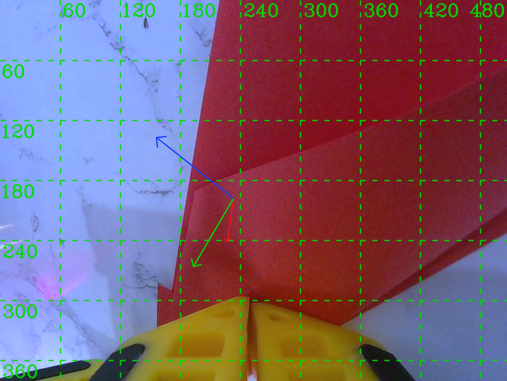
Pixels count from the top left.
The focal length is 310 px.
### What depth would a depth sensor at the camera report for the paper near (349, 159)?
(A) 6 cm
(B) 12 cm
(A) 6 cm

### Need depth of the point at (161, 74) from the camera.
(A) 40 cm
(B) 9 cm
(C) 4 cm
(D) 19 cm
(B) 9 cm

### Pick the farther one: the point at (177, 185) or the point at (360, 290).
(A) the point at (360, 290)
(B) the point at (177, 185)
(B) the point at (177, 185)

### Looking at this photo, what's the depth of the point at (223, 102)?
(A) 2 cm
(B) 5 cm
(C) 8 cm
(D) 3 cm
(C) 8 cm

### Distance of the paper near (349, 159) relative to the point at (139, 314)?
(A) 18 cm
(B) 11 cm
(B) 11 cm

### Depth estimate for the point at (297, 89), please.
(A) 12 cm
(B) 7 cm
(B) 7 cm

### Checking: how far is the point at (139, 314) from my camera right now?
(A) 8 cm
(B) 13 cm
(B) 13 cm

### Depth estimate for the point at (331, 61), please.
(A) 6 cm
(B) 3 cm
(A) 6 cm

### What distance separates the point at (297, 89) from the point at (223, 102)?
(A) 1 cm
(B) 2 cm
(B) 2 cm

